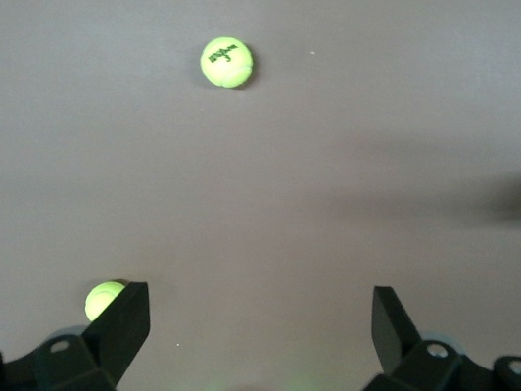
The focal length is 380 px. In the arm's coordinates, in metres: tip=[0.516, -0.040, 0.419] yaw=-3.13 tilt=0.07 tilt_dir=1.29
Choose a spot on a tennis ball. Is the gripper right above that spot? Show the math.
Tennis ball: pixel (226, 61)
Going straight down, the gripper lands at: (283, 162)
Error right in the image ≈ -0.070 m
Error up in the image ≈ 0.146 m
Image right, in the arm's axes = (cos(yaw), sin(yaw)) = (cos(-3.13), sin(-3.13)) = (-1.000, -0.012)
Image up, in the arm's axes = (-sin(yaw), cos(yaw)) = (0.012, -1.000)
Move = error right * image right + error up * image up = -0.070 * (-1.000, -0.012) + 0.146 * (0.012, -1.000) = (0.072, -0.145) m
New position = tip + move = (0.516, -0.040) + (0.072, -0.145) = (0.588, -0.185) m
Distance to move = sqrt(0.072^2 + (-0.145)^2) = 0.162 m
Lined up (within 0.02 m)? 0.162 >= 0.02, so no
